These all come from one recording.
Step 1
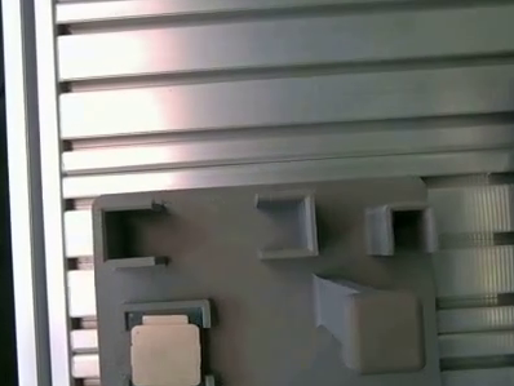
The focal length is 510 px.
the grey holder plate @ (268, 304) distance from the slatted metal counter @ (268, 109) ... 128 mm.
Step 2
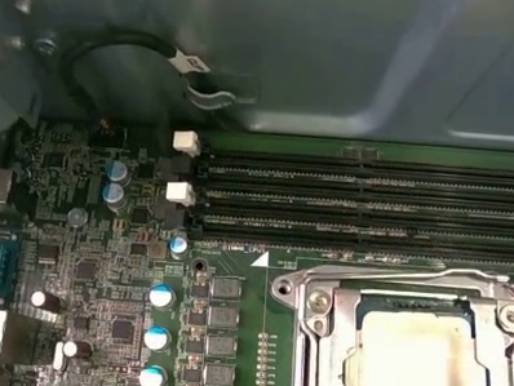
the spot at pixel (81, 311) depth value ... 187 mm.
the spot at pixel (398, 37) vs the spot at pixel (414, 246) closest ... The spot at pixel (398, 37).
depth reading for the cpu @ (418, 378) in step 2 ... 176 mm.
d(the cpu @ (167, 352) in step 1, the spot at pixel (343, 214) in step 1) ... 142 mm.
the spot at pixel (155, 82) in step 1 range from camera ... 348 mm.
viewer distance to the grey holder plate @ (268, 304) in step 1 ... 327 mm.
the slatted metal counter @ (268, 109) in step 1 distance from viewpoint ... 346 mm.
